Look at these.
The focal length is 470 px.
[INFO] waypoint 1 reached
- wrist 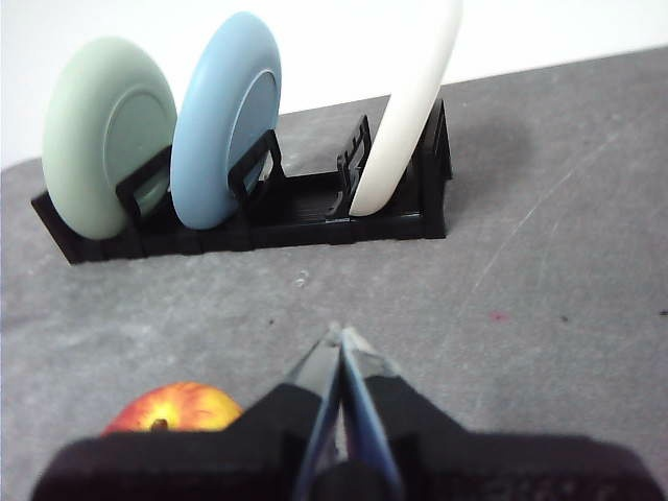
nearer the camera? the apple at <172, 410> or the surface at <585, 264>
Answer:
the apple at <172, 410>
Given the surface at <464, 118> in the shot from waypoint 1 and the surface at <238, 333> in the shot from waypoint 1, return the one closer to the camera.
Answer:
the surface at <238, 333> in the shot from waypoint 1
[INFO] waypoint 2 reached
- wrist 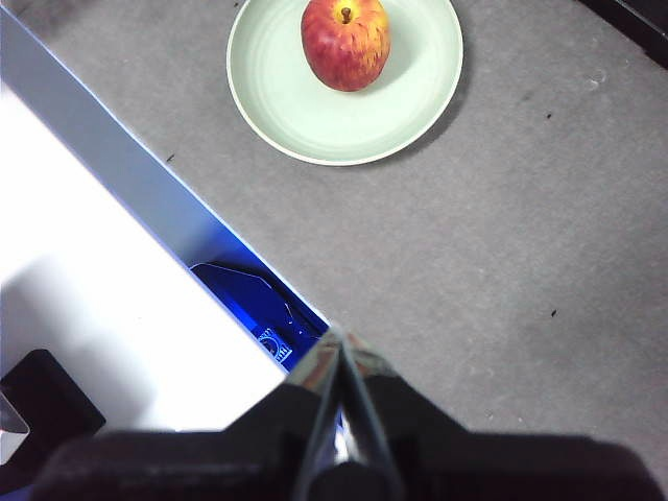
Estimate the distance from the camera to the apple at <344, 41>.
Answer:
353 millimetres
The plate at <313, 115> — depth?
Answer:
418 millimetres
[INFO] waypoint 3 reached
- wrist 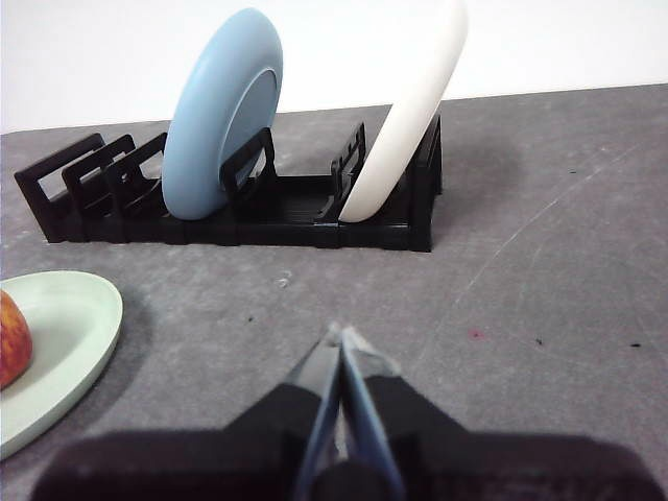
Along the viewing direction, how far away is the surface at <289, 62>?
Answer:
754 millimetres
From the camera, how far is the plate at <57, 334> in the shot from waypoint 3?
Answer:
360 millimetres
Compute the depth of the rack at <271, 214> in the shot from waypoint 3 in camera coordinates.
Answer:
470 millimetres
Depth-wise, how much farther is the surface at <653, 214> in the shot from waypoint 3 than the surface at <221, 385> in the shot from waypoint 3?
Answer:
95 millimetres
